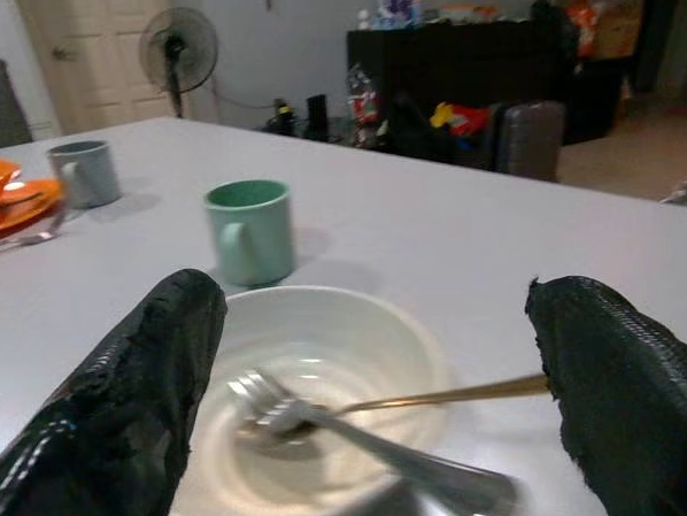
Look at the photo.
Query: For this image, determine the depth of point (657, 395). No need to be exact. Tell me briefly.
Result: Measured from the camera, point (657, 395) is 6 cm away.
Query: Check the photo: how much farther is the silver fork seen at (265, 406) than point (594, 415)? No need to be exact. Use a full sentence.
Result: The offset in depth of the silver fork seen at (265, 406) relative to point (594, 415) is 19 cm.
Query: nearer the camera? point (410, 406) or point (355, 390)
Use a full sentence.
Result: Of point (410, 406) and point (355, 390), the camera is closer to point (410, 406).
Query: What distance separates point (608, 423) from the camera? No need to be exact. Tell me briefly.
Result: Point (608, 423) has a depth from the camera of 7 cm.
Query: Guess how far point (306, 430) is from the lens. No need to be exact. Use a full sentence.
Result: Relative to the camera, point (306, 430) sits at a depth of 26 cm.
